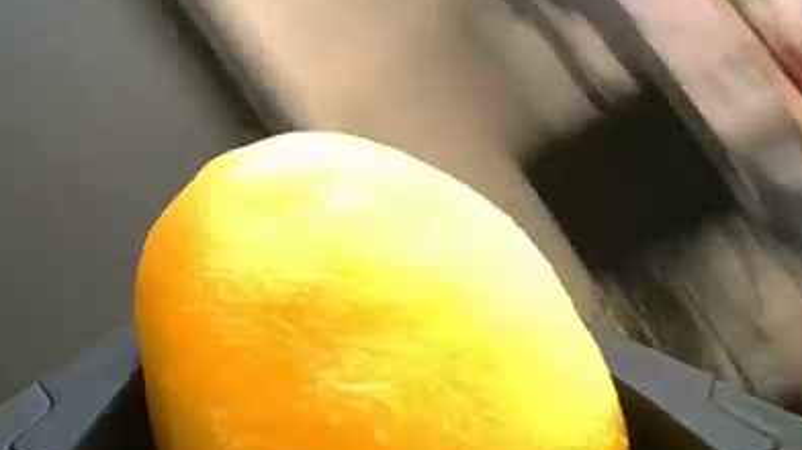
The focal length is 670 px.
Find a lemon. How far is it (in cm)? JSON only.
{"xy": [383, 377], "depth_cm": 6.5}
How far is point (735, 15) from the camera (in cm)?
237.1
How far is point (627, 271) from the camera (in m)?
2.454
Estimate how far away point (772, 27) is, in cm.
236.6
